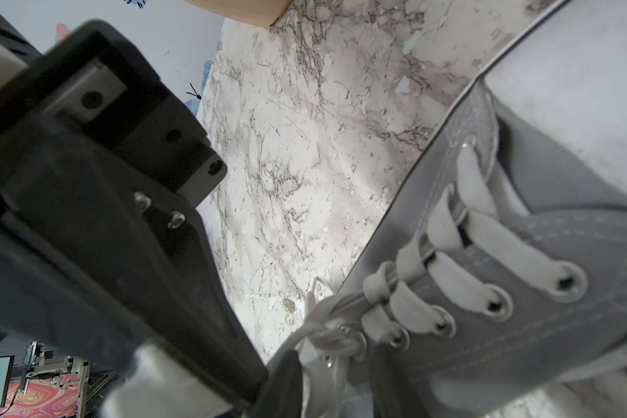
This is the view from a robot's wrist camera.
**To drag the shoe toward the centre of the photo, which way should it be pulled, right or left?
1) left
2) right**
1) left

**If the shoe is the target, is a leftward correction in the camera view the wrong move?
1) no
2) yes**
2) yes

